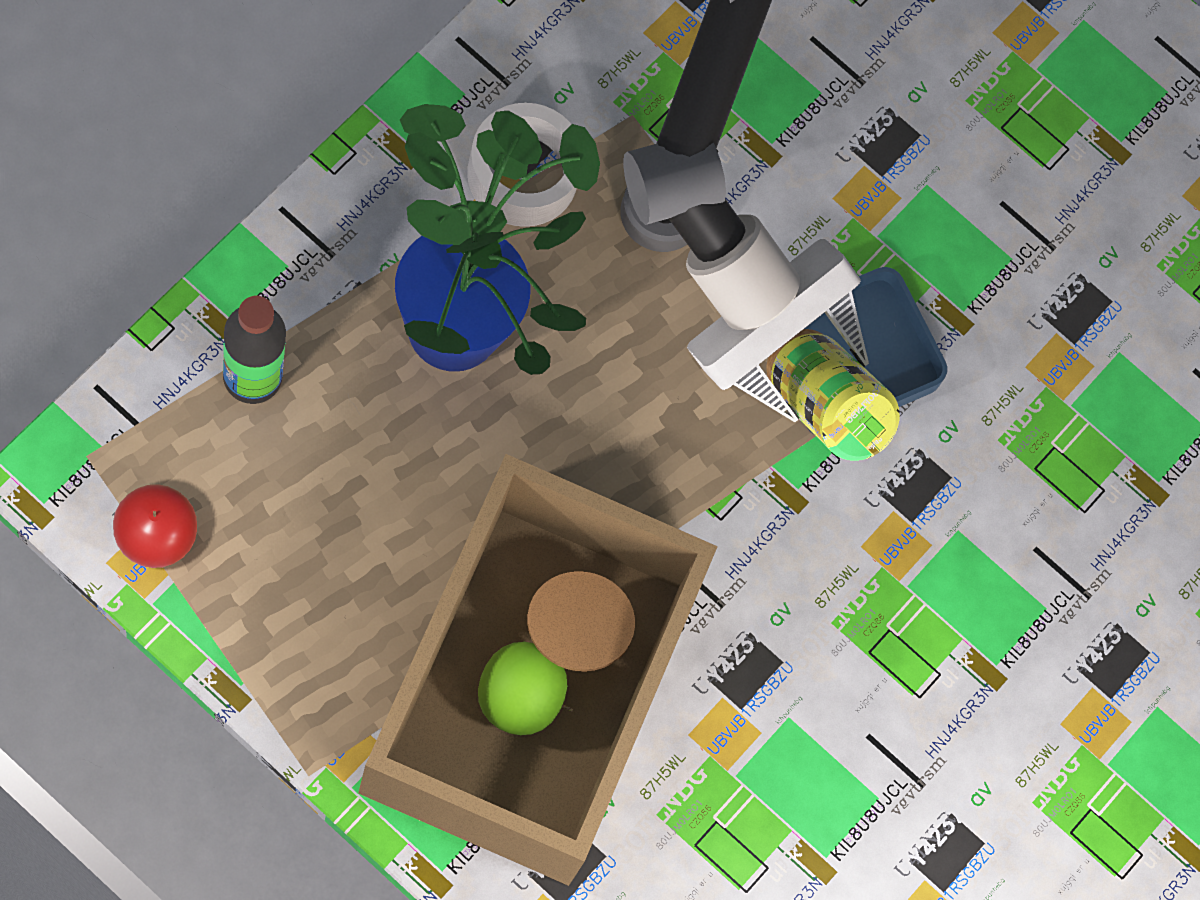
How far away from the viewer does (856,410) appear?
2.59 metres

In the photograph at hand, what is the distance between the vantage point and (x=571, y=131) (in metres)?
2.60

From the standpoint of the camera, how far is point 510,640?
2.88m

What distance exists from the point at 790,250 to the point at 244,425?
53.5 centimetres

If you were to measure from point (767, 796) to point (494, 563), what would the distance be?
1.045 feet

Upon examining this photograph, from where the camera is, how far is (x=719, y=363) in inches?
101.70

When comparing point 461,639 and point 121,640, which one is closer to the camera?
point 461,639

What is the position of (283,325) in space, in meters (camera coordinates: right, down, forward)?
(-0.274, -0.108, 2.817)

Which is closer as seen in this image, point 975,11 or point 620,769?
point 620,769

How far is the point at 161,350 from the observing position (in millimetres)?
2926

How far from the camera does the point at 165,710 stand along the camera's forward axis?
11.962 feet

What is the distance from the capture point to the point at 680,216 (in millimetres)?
2535

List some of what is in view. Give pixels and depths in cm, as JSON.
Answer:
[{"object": "bottle", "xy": [254, 351], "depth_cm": 279.8}, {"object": "jar", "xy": [834, 395], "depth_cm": 258.6}]

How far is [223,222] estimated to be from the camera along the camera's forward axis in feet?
12.55

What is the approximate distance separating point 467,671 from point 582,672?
102 millimetres

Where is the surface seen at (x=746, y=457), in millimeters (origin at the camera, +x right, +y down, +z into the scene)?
(134, 7, 2962)

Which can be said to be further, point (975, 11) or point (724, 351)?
point (975, 11)

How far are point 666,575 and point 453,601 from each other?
225 mm
